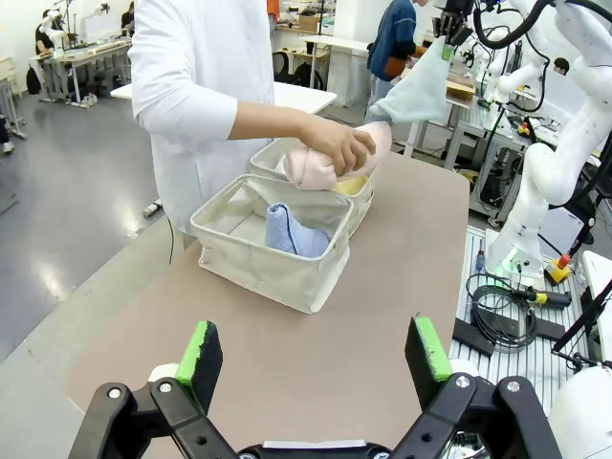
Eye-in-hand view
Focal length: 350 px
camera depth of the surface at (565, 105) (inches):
74.2
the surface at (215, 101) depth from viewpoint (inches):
22.5
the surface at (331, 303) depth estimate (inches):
26.6
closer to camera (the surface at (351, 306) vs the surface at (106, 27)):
surface at (351, 306)
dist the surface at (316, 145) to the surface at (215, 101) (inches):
7.9
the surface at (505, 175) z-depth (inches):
98.3
